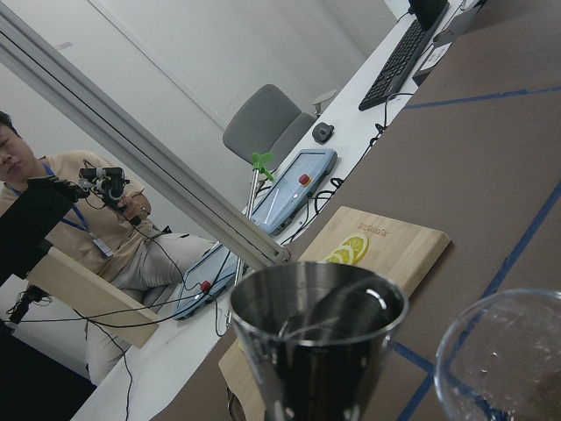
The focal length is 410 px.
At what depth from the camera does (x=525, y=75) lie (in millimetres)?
586

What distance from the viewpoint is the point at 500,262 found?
41.3 cm

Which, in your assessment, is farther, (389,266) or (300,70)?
(300,70)

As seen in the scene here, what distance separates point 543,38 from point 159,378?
108.6 centimetres

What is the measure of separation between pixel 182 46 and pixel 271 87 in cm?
72.6

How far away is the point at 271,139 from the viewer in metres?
2.136

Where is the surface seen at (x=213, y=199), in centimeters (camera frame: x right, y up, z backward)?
(-11.0, 2.2, -66.2)

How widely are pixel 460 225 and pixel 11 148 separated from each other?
1610mm

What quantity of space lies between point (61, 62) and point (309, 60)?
244.9 cm

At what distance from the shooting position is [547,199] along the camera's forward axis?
0.423 m

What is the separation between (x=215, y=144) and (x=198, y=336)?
176.0 cm

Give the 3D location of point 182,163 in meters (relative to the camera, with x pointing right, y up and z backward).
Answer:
(-0.154, 0.077, -0.638)

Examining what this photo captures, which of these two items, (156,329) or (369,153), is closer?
(369,153)

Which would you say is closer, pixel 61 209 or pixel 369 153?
pixel 369 153

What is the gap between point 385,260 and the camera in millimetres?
518

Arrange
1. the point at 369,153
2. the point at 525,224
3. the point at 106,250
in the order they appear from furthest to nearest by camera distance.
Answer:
the point at 106,250 > the point at 369,153 > the point at 525,224

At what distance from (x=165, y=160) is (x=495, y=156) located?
18.33 inches

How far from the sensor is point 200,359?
3.151ft

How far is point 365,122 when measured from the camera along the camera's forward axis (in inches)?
45.98

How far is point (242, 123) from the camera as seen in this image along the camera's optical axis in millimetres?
2068

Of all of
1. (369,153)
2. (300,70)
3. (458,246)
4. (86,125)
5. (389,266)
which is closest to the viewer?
(458,246)

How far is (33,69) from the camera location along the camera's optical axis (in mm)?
550

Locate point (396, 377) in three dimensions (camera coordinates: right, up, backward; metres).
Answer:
(0.118, -0.167, -0.414)
